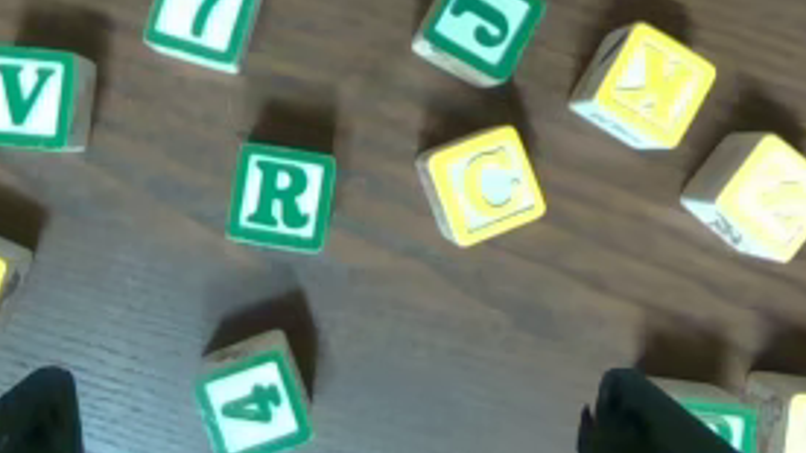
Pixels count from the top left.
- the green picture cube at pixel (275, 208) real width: 3.0 cm
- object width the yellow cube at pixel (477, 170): 3.3 cm
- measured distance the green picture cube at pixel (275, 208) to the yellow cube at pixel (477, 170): 6.3 cm
